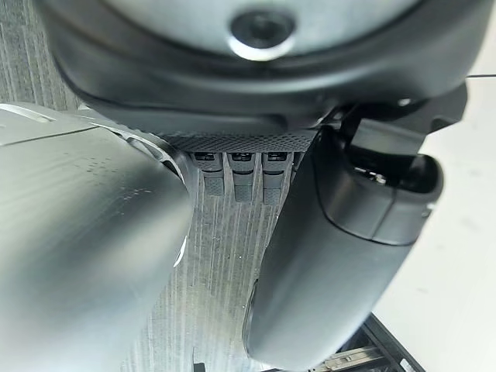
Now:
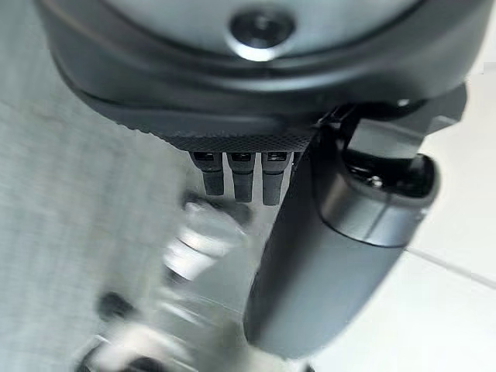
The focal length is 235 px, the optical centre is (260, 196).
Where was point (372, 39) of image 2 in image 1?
on the gripper
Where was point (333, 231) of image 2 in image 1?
on the gripper
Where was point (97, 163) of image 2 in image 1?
[15, 68]
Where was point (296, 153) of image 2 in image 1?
on the gripper
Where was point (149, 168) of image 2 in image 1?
hidden
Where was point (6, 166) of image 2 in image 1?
out of view
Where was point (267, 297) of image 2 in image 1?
on the gripper
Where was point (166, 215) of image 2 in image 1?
hidden
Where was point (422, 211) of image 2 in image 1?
on the gripper
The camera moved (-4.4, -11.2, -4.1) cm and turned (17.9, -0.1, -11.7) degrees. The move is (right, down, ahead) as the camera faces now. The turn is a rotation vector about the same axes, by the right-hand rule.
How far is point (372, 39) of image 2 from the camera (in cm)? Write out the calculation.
In image 1: it moves with the camera, so can't triangulate
Depth by eye ≈ 3.9 cm
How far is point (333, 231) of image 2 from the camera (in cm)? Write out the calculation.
In image 1: it moves with the camera, so can't triangulate
Depth by eye ≈ 5.5 cm
